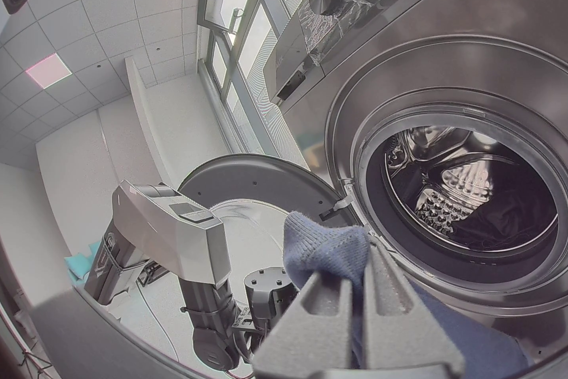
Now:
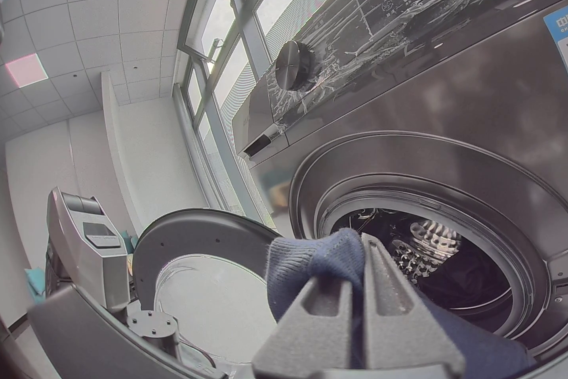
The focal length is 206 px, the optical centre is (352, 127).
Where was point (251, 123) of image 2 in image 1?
[284, 63]
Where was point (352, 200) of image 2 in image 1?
[391, 123]
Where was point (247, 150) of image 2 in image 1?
[281, 94]
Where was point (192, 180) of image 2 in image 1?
[224, 149]
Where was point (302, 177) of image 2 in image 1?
[339, 108]
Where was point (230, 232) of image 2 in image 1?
[267, 173]
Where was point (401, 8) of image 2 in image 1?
out of view
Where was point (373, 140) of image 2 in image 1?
[413, 52]
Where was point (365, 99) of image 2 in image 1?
[404, 8]
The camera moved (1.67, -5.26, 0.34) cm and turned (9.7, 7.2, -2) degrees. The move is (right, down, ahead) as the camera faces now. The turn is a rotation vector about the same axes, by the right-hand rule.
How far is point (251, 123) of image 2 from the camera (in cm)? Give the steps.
Match in image 1: (284, 63)
Lens distortion: too large to triangulate
Depth ≈ 34.3 cm
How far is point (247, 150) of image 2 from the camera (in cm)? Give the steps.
Match in image 1: (281, 94)
Lens distortion: too large to triangulate
Depth ≈ 38.4 cm
